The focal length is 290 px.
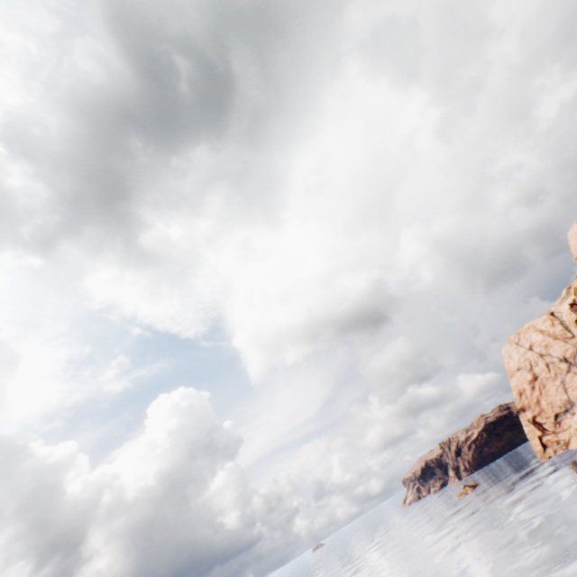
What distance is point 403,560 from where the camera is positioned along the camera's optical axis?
202ft

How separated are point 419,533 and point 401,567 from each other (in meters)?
24.6

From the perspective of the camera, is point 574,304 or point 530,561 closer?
point 530,561

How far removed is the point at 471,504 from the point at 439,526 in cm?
1026

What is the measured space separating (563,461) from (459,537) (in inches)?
1106

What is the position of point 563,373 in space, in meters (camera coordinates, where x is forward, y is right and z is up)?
(76.75, 73.03, -22.67)

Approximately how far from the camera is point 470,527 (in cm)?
5525

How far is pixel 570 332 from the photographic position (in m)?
74.4

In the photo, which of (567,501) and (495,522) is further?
(495,522)

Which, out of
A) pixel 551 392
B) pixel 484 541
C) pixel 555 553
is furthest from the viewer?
pixel 551 392

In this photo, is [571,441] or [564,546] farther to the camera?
[571,441]

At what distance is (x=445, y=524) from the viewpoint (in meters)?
68.9

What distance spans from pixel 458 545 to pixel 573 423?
35257 mm

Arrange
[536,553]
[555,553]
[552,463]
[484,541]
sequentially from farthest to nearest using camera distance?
[552,463], [484,541], [536,553], [555,553]

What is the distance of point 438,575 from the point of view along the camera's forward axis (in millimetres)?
42781

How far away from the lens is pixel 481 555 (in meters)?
40.3

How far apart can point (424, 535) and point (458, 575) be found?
1641 inches

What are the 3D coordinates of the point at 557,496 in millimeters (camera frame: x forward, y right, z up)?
(44125, 41160, -31784)

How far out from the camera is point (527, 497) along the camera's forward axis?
51875 millimetres

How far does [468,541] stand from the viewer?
48.7 metres

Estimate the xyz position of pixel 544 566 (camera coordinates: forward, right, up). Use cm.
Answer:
(2894, 2573, -2790)

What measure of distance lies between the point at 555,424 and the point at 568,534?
5943cm

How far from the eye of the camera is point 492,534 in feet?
149
